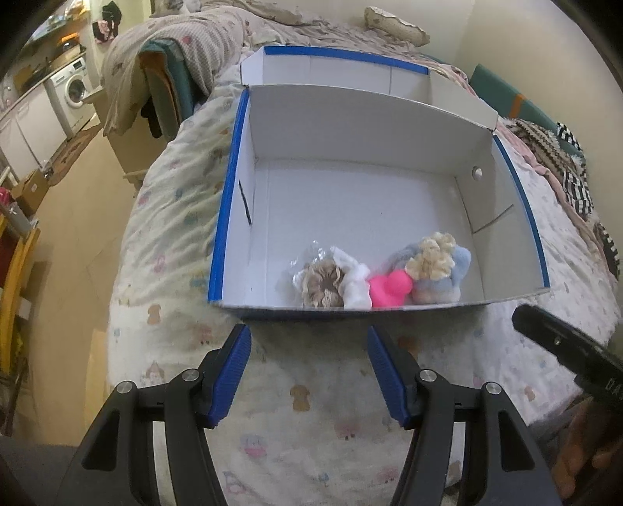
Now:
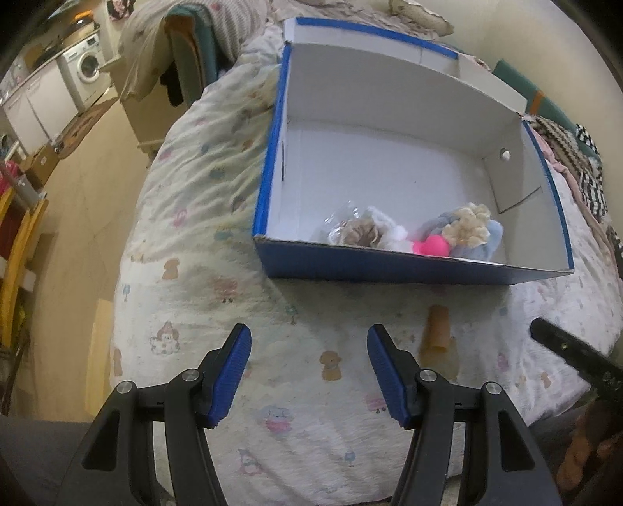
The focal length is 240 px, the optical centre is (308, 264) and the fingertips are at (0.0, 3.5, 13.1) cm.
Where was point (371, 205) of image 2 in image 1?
[334, 246]
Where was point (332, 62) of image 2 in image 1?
[291, 101]
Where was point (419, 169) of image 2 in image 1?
[386, 199]
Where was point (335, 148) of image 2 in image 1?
[301, 186]
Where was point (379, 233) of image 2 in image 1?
[341, 273]
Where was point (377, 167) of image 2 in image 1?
[342, 203]
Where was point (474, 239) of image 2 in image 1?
[437, 272]
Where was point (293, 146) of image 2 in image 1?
[261, 188]
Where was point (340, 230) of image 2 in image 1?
[304, 272]
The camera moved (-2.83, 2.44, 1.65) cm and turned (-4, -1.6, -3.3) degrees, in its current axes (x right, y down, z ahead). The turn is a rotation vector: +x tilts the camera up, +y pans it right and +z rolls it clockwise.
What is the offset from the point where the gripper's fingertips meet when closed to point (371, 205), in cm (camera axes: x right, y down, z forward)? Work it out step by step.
Match in image 1: (334, 246)
Lens distortion: too large to triangulate
Estimated depth ≈ 25.9 cm
Right of the camera ≈ 7.1 cm
Down from the camera ≈ -6.7 cm
Offset = (right, down, depth) - fingertips = (7.1, -6.7, 25.9) - (0.0, 3.5, 13.1) = (7.1, -10.2, 12.8) cm
Would closing now pinch that exact spot? no
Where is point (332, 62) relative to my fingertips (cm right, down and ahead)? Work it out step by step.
Match in image 1: (291, 101)
Lens distortion: too large to triangulate
Estimated depth ≈ 19.1 cm
Right of the camera ≈ 2.6 cm
Down from the camera ≈ -22.1 cm
Offset = (right, down, depth) - fingertips = (2.6, -22.1, 19.1) - (0.0, 3.5, 13.1) = (2.6, -25.6, 6.0) cm
Would closing now pinch that exact spot? no
